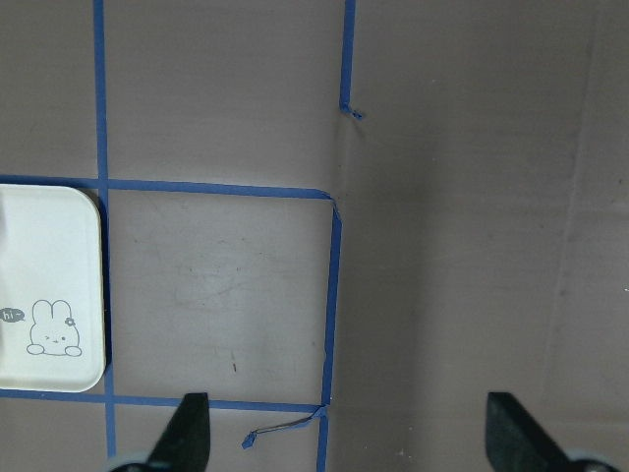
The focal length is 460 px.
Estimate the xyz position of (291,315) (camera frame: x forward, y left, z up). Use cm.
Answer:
(48.8, 2.7, -8.3)

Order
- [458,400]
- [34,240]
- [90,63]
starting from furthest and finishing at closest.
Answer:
[458,400] → [34,240] → [90,63]

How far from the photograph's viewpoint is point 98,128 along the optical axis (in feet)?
1.49

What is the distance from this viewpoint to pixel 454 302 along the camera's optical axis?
48.5 cm

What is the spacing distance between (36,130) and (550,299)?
556 mm

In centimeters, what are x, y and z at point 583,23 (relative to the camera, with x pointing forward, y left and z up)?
(43.6, -25.6, 20.7)

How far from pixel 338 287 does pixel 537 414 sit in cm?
26.7

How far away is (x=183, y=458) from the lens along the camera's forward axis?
4.56 inches

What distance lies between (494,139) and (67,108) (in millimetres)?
425

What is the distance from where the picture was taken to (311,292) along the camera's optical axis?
1.586ft

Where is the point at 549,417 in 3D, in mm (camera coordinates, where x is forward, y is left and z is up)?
(509, -261, -201)

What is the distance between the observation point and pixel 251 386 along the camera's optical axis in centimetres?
50.2

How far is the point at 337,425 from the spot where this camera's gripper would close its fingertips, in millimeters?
382

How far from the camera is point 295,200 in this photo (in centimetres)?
46.6

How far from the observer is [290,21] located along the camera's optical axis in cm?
43.5

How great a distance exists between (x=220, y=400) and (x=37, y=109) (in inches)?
13.99

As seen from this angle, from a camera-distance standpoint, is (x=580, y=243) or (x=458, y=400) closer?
(x=580, y=243)

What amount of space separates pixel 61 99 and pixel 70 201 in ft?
0.33

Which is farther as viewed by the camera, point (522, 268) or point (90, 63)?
point (522, 268)

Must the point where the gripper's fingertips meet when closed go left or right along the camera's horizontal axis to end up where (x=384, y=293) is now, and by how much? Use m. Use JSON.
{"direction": "right", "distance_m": 0.059}

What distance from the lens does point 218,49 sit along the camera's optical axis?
440 mm

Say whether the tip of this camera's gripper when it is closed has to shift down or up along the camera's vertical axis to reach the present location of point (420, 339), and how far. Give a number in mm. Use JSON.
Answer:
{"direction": "down", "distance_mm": 52}

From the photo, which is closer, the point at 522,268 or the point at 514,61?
the point at 514,61

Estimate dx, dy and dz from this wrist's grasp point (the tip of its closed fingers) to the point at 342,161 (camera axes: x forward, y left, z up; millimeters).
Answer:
(299, -13, 134)

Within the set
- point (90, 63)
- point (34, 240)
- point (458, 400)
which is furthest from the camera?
point (458, 400)

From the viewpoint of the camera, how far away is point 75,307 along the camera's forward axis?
48.4 centimetres

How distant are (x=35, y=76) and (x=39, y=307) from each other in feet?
0.78
